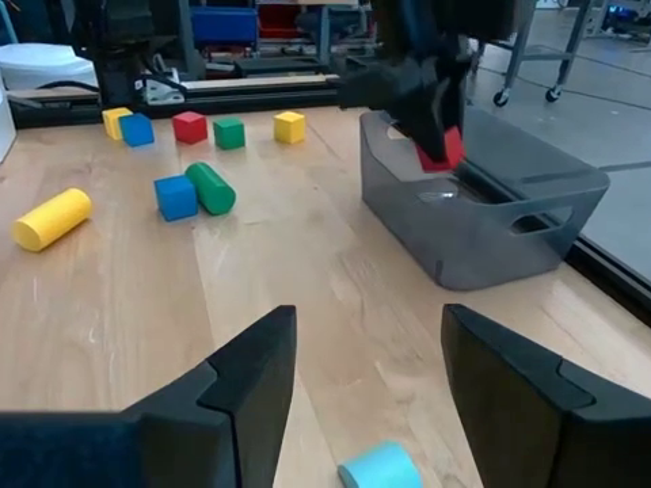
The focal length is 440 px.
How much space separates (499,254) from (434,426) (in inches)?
5.62

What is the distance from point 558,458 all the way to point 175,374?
0.246 meters

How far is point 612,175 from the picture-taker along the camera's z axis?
2610 mm

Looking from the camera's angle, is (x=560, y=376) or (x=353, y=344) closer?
(x=560, y=376)

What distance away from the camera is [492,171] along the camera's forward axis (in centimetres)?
46.5

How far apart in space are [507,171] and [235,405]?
1.445 feet

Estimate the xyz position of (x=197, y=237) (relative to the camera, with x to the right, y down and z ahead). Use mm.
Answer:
(-113, -5, 388)

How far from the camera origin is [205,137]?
1.889 ft

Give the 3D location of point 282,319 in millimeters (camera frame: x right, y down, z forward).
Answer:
(-9, 16, 94)

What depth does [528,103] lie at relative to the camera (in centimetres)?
367.4

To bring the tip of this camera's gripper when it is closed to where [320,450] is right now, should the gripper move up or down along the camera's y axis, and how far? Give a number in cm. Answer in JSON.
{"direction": "down", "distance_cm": 9.0}

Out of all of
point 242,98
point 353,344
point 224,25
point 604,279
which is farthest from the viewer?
point 224,25

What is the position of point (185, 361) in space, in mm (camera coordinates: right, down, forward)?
(-89, 74, 276)

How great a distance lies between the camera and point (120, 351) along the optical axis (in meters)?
0.280

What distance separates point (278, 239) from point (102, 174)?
0.769ft

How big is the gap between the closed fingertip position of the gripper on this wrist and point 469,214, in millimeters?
212

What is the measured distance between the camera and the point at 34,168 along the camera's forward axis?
48.7cm

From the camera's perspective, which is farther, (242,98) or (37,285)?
(242,98)

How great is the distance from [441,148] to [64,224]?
32.4 cm

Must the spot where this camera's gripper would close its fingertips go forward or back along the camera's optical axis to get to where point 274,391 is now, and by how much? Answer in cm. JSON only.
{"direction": "back", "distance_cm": 2.8}

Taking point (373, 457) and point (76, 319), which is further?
point (76, 319)

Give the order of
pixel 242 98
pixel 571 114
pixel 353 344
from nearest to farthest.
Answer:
pixel 353 344, pixel 242 98, pixel 571 114

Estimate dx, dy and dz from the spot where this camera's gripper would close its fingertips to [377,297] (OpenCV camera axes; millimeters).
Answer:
(29, 22, 225)

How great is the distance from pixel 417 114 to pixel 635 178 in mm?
2869

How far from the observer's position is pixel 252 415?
0.224 feet

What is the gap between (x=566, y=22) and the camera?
4575mm

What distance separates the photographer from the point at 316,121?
0.653 meters
